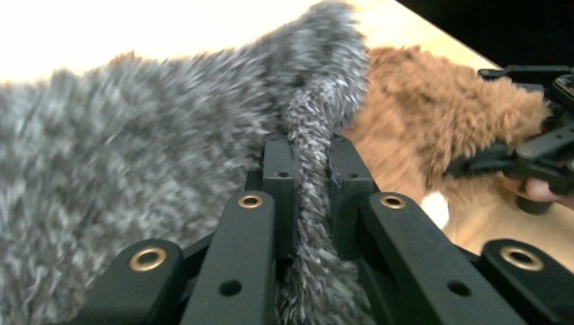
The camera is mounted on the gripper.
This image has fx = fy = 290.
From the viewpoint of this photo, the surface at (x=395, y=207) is 7.4 centimeters away.
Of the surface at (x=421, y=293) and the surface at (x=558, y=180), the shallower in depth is the surface at (x=421, y=293).
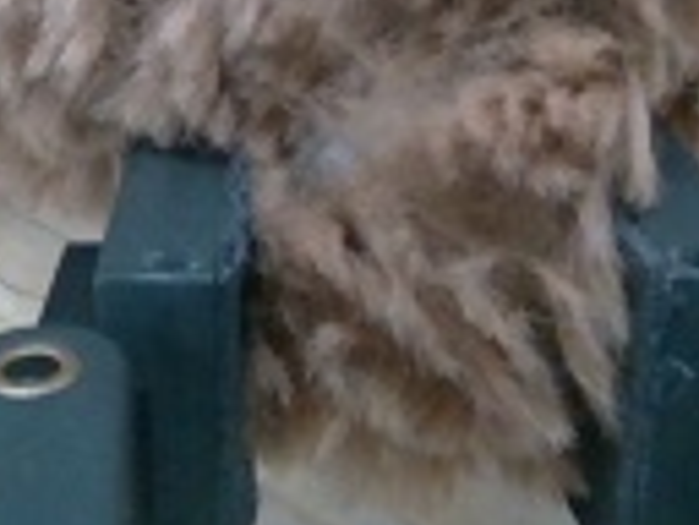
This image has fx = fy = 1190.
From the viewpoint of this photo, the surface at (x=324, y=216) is 8.2 centimeters away.
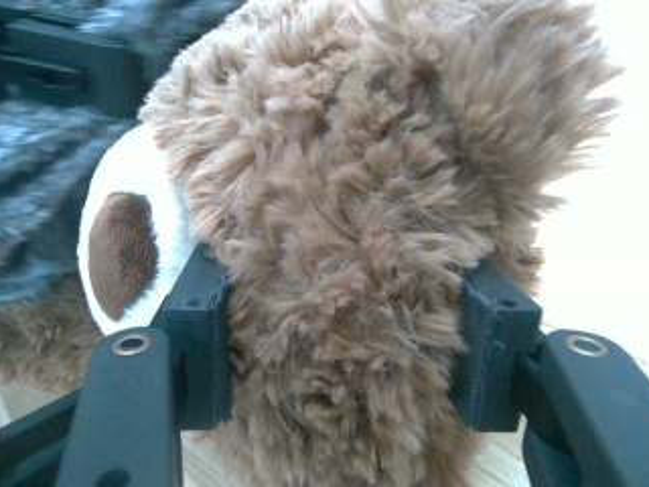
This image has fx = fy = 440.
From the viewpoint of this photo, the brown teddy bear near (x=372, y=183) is 7.7 centimeters away.
